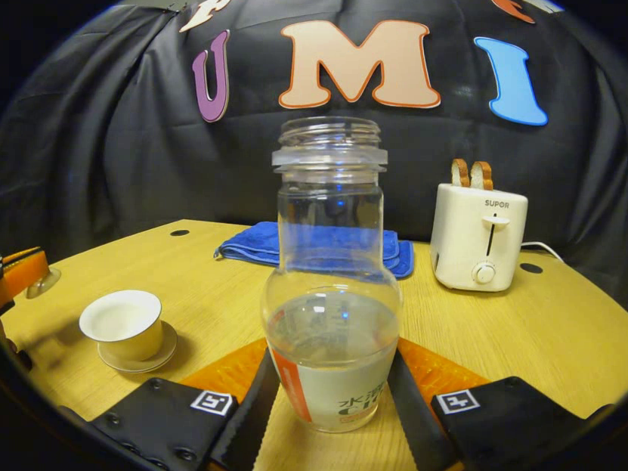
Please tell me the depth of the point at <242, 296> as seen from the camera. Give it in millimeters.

316 millimeters

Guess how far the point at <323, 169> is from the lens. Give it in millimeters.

73 millimeters

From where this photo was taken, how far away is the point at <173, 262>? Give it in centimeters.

42.9 centimeters

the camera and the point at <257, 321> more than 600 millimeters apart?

No

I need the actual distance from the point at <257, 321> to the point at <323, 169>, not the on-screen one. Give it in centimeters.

24.3 centimeters

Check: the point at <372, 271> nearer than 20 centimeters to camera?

Yes

